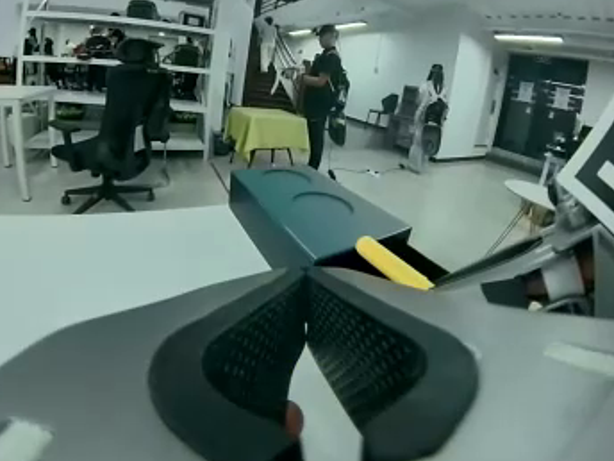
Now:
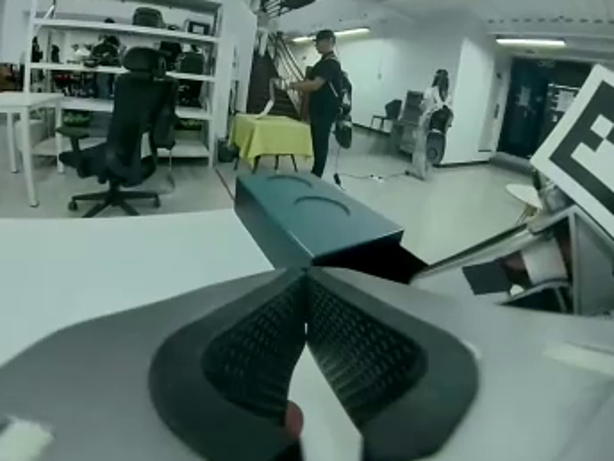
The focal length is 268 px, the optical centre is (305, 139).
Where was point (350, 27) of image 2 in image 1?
[348, 21]
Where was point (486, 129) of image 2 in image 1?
[482, 124]
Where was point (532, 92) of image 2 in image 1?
[529, 88]
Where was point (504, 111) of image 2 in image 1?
[500, 107]
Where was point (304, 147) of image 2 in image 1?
[300, 141]
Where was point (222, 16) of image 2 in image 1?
[217, 9]
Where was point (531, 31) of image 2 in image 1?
[529, 27]
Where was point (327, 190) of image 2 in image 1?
[328, 185]
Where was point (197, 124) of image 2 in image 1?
[192, 117]
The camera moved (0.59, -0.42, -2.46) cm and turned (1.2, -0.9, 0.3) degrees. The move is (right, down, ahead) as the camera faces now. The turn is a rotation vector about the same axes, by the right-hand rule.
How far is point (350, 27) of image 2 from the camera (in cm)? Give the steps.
In image 1: (348, 21)
Lens distortion: small
With the camera's turn undone = (348, 21) rotated by (-1.2, 0.9, -0.3) degrees = (351, 27)
Parallax in x = 351 - 350 = 1 px, too small to triangulate
Estimated depth ≈ 566.3 cm
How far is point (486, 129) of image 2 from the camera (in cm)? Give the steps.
In image 1: (482, 124)
Lens distortion: too large to triangulate
Estimated depth ≈ 524.6 cm
